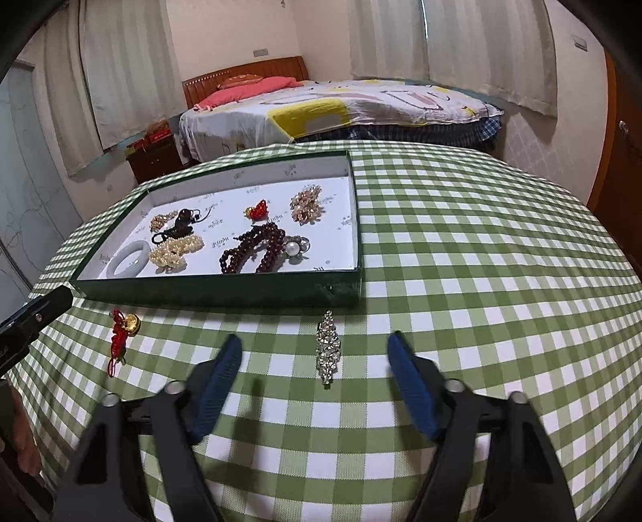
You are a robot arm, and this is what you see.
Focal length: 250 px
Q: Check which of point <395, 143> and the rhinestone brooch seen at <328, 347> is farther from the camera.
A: Point <395, 143>
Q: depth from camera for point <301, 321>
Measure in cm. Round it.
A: 16 centimeters
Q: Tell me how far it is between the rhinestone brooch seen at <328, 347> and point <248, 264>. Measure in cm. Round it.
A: 10 centimeters
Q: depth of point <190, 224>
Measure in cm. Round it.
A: 27 centimeters
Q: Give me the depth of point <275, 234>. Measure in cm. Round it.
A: 20 centimeters
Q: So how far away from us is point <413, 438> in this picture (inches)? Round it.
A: 4 inches
